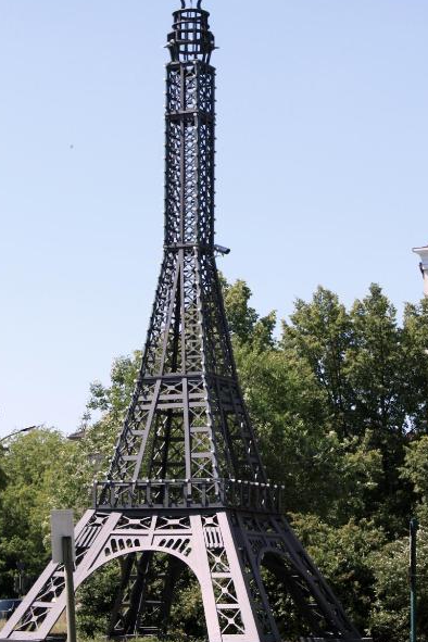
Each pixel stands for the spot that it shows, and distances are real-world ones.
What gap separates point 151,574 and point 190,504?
7589 mm

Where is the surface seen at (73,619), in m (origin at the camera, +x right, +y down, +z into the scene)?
(-1.92, 4.07, 19.80)

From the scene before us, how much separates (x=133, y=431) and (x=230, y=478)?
323cm

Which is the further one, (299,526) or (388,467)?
(388,467)

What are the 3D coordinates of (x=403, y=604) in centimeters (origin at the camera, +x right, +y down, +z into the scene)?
(559, 836, 4282)

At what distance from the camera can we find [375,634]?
1713 inches

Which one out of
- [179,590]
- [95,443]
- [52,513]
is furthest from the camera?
[95,443]

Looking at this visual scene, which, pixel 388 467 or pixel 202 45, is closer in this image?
pixel 202 45

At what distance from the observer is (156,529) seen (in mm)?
36022

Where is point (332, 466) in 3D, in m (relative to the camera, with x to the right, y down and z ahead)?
(4.42, 5.41, 53.96)

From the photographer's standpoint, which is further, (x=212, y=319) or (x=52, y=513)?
(x=212, y=319)

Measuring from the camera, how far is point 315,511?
54.3 m

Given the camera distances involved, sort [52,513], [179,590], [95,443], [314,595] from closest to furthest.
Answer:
[52,513] → [314,595] → [179,590] → [95,443]

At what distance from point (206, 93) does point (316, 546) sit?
586 inches

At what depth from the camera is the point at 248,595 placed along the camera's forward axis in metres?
33.5

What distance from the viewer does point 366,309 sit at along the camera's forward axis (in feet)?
193

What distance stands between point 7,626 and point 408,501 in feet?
78.2

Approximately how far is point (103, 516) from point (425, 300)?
938 inches

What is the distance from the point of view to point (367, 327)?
58069 mm

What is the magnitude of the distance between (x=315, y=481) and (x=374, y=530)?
21.6ft

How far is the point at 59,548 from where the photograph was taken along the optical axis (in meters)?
20.0

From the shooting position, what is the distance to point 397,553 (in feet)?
143

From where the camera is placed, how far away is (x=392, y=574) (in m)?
42.9
